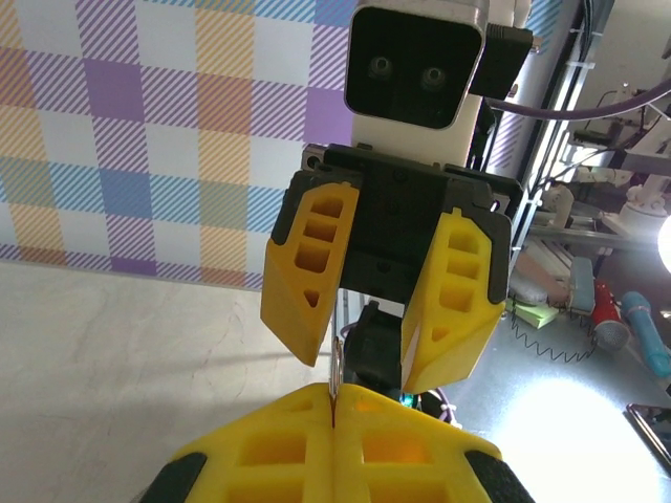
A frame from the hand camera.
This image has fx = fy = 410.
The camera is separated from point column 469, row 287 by 0.132m.
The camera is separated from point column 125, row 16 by 0.606m.
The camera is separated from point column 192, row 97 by 0.659m.
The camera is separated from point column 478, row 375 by 0.603m.
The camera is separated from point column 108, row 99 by 0.662m.
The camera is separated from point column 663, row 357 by 0.658m.
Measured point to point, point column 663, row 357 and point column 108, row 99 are 0.990m apart.
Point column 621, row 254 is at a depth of 1.145m.
